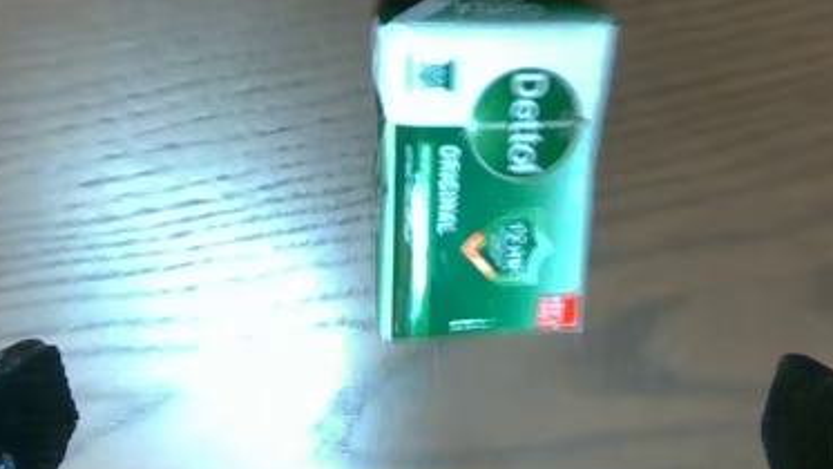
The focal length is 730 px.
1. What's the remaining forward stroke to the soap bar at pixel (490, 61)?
Roughly 9.1 centimetres.
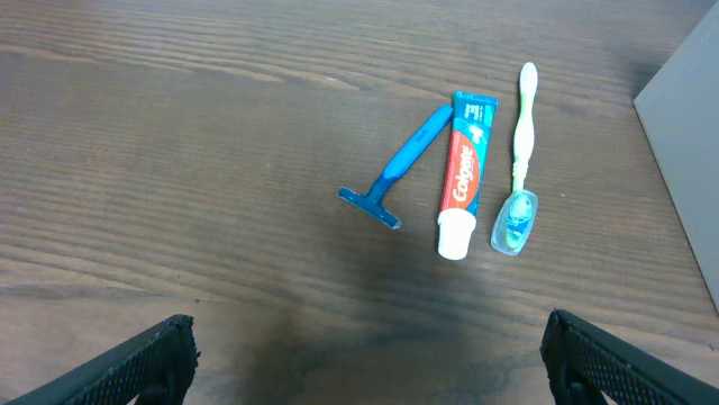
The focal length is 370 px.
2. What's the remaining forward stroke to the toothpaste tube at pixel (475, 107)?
Roughly 20.4 centimetres.
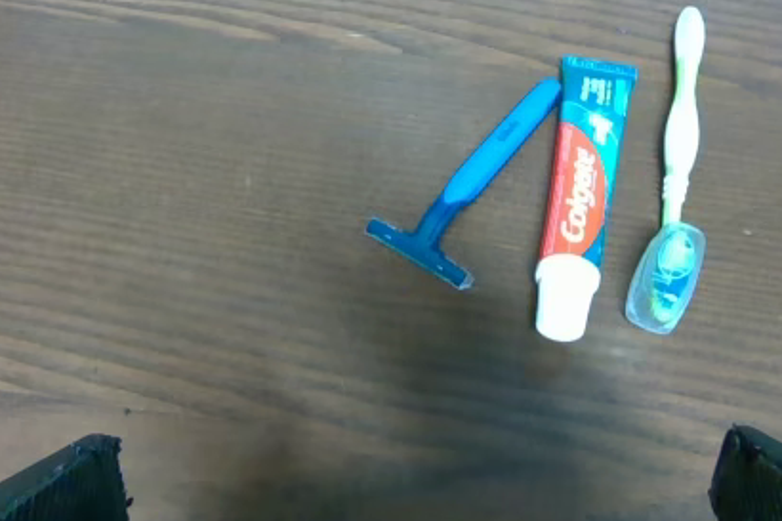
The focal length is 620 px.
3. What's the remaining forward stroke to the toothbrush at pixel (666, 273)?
Roughly 11.2 centimetres.
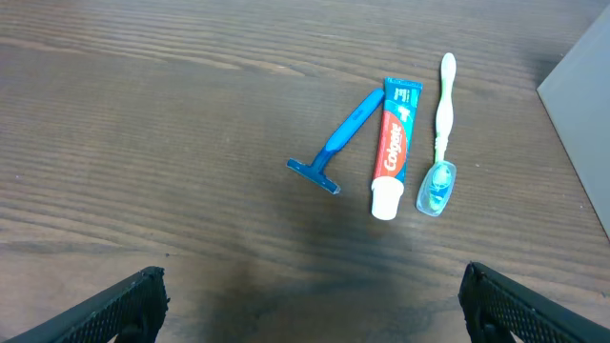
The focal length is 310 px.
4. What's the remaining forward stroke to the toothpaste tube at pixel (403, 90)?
Roughly 20.7 centimetres.
